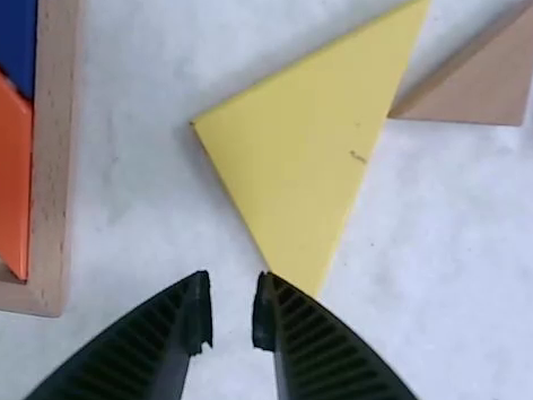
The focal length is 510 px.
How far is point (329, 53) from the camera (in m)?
0.127
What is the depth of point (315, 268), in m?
0.143
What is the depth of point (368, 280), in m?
0.150
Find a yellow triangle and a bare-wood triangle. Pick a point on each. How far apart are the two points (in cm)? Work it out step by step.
Yellow triangle: pixel (312, 165), depth ~ 13.5 cm
Bare-wood triangle: pixel (487, 70), depth ~ 12.6 cm
Gap across the image ~ 4.7 cm
Depth gap = 13.5 - 12.6 = 0.9 cm
Distance = sqrt(gap across the image**2 + depth gap**2) = sqrt(4.7**2 + 0.9**2) = 4.8 cm
